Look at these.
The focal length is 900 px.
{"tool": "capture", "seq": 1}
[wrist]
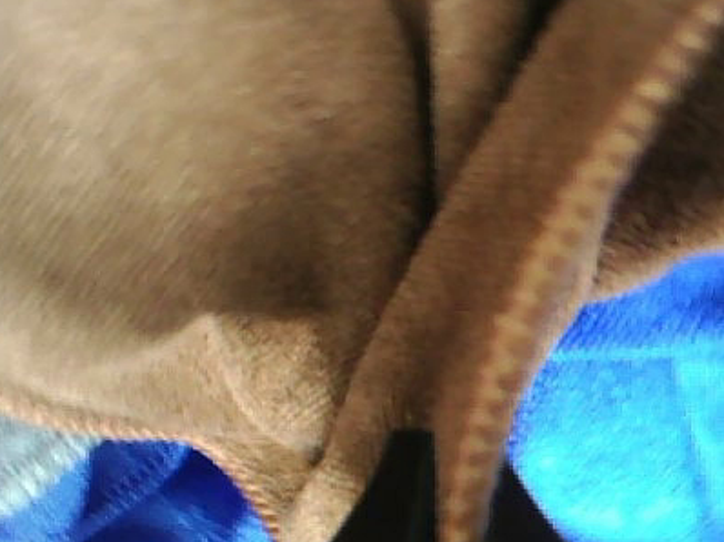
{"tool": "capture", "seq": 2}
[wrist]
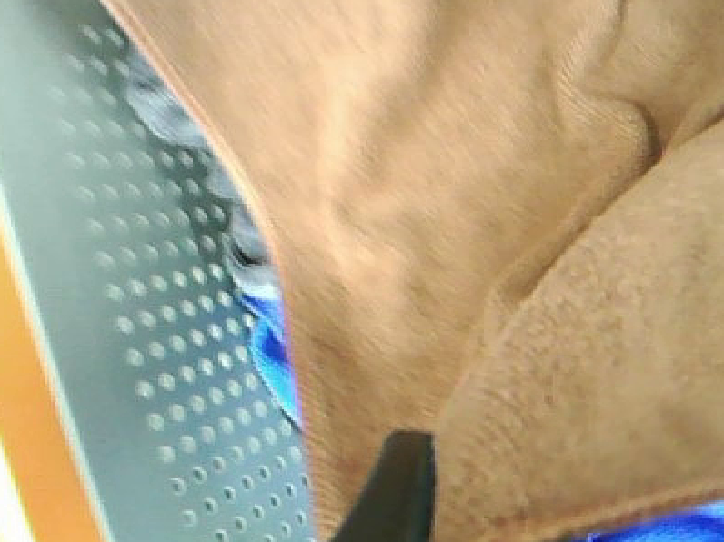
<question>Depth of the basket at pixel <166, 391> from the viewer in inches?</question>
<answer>around 11.3 in</answer>
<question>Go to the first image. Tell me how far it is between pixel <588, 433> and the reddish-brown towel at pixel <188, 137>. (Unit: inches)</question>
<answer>around 3.3 in</answer>
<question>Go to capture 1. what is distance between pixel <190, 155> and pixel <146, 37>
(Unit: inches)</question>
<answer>around 0.7 in</answer>
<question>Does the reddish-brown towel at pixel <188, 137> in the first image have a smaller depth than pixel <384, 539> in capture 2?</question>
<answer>nope</answer>
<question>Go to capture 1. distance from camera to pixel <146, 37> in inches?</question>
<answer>around 5.5 in</answer>
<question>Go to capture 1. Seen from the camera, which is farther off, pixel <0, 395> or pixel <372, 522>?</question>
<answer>pixel <0, 395></answer>
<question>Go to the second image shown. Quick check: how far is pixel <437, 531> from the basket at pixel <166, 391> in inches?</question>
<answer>around 8.2 in</answer>
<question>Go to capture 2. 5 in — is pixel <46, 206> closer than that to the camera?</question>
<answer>nope</answer>
